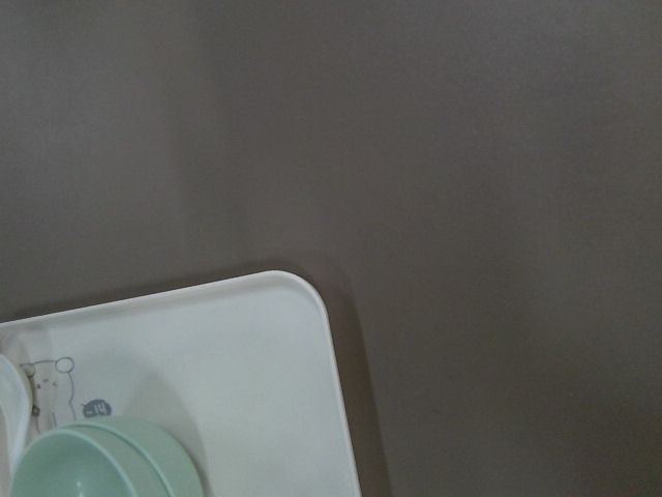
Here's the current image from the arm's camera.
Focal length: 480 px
[request] Checking: how far is the spot at pixel (130,98) from my camera right now?
[reply] 0.353 m.
[request] If I'm looking through this camera, how far away is the spot at pixel (6,38)?
[reply] 0.390 m.
[request] Compute the depth of the spot at pixel (539,409) in camera coordinates.
[reply] 0.272 m.
